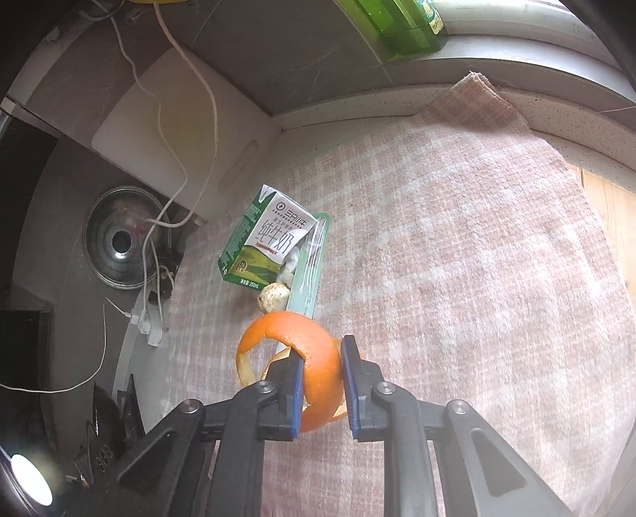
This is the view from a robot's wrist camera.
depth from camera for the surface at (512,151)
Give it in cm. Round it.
16 centimetres or so.
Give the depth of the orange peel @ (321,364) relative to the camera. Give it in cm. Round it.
It's roughly 10 centimetres from the lens.
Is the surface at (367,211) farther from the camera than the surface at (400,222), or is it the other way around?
The surface at (367,211) lies farther out.
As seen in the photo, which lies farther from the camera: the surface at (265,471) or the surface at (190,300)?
The surface at (190,300) is further.
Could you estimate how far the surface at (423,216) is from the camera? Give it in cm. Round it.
That's 20 centimetres.
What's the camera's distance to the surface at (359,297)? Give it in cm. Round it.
Close to 21 centimetres.
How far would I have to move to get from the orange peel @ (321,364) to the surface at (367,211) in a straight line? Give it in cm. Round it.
I get 20 centimetres.
